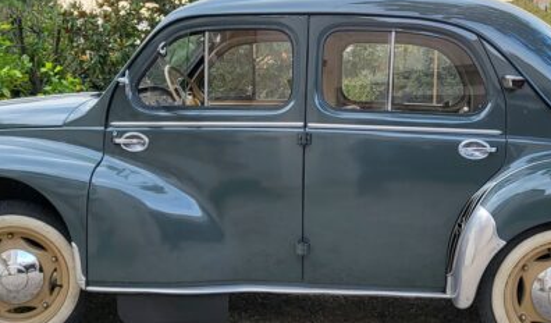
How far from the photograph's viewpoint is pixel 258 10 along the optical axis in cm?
463

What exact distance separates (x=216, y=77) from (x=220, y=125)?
278mm

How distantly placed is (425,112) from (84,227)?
1.85 m

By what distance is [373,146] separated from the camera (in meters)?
4.45

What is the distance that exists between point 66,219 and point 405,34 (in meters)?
1.98

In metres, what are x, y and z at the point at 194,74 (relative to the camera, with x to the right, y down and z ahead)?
(-0.43, -0.46, 4.75)

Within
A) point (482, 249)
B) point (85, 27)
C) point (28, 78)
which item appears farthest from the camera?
point (85, 27)

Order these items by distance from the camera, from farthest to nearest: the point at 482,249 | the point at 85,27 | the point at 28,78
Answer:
the point at 85,27 > the point at 28,78 > the point at 482,249

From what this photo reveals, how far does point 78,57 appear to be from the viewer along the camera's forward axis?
12593 millimetres

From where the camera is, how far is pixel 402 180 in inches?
174

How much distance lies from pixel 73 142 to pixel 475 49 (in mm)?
2168

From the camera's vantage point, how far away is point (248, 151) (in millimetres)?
4551

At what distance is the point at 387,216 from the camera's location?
4.46m

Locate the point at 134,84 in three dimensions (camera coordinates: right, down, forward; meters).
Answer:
(-0.74, -0.41, 4.70)

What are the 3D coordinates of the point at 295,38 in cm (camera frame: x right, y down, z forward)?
(11, -63, 457)

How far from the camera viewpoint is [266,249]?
456cm

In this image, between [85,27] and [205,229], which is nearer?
[205,229]

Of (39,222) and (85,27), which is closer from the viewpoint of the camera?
(39,222)

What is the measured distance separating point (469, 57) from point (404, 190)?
748mm

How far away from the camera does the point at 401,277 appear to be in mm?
4483

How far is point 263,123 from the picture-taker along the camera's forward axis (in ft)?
14.9

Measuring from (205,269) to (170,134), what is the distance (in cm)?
73

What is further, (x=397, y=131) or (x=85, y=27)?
(x=85, y=27)
